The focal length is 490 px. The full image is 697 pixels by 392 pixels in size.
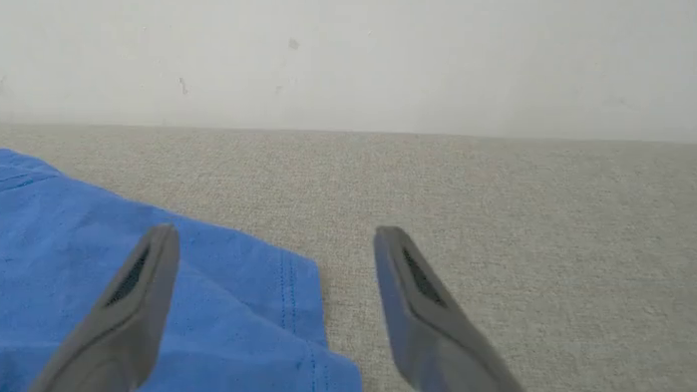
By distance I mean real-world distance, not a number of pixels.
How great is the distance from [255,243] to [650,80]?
0.42 m

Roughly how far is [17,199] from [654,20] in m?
0.51

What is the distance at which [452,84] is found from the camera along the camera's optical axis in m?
0.50

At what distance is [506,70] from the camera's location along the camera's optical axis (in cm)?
49.1

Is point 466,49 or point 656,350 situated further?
point 466,49

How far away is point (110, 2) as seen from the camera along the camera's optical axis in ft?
1.54

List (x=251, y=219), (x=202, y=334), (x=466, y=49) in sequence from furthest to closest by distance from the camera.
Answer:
(x=466, y=49), (x=251, y=219), (x=202, y=334)

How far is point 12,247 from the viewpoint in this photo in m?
0.22

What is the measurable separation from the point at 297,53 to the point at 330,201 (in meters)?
0.23

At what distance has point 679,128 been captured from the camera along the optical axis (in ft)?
1.68

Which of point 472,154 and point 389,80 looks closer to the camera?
point 472,154

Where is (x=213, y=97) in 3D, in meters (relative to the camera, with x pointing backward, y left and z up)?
(-0.525, 0.148, 0.109)

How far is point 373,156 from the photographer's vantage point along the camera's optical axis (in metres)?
0.38

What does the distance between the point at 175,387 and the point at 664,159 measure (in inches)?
15.18

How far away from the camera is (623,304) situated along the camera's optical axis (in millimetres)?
256

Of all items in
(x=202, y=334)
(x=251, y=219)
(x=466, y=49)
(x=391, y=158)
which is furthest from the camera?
(x=466, y=49)

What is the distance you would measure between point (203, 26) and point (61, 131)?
0.567ft

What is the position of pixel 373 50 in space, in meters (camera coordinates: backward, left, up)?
(-0.487, -0.023, 0.142)

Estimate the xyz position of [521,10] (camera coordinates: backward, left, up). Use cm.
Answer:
(-45.9, -15.0, 16.4)

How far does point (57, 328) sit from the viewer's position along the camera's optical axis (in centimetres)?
19.6

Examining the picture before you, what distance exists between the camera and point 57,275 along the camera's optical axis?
21.1 cm

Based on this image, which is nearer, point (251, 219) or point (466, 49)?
point (251, 219)

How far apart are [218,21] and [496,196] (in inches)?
12.53
